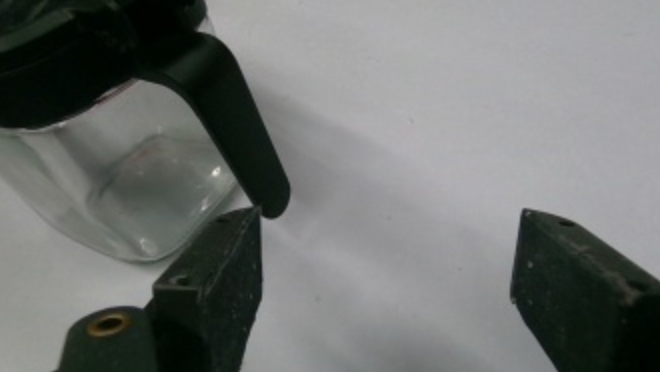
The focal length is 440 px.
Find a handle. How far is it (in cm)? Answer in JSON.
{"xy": [189, 63], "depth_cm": 10.6}
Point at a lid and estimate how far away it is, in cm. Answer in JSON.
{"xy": [39, 29], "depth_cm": 9.8}
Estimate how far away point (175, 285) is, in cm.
6.2
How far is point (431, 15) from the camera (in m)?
0.255
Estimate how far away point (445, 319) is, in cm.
13.3
